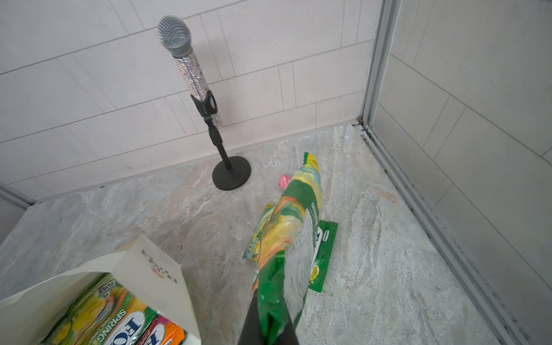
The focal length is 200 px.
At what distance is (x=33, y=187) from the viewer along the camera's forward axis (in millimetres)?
627

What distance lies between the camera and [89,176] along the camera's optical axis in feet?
2.094

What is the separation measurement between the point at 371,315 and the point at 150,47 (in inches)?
26.00

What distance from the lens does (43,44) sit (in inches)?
16.07

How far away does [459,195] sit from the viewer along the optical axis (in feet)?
1.232

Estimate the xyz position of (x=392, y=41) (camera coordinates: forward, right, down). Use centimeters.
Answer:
(47.6, 25.9, -27.1)

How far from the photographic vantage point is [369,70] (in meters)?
0.553

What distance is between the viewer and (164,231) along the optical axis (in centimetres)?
48.3

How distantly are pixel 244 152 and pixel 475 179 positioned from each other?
516 millimetres

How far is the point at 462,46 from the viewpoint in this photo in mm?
316

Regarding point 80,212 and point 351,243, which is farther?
point 80,212

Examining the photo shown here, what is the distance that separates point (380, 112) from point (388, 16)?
211 millimetres

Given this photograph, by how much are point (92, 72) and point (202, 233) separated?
0.433m

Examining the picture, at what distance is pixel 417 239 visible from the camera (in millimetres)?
385

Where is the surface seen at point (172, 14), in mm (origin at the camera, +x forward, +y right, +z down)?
(417, -213, -302)

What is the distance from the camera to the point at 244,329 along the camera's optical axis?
0.205 feet

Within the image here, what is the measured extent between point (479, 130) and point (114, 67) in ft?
2.328

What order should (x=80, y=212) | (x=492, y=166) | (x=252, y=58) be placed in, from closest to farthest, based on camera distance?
1. (x=492, y=166)
2. (x=252, y=58)
3. (x=80, y=212)

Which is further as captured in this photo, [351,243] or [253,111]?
[253,111]

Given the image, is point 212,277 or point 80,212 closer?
point 212,277

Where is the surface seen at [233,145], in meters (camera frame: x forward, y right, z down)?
(0.655, -0.145, -0.080)

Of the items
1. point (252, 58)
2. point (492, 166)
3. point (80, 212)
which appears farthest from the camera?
point (80, 212)

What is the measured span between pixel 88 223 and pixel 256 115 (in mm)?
567
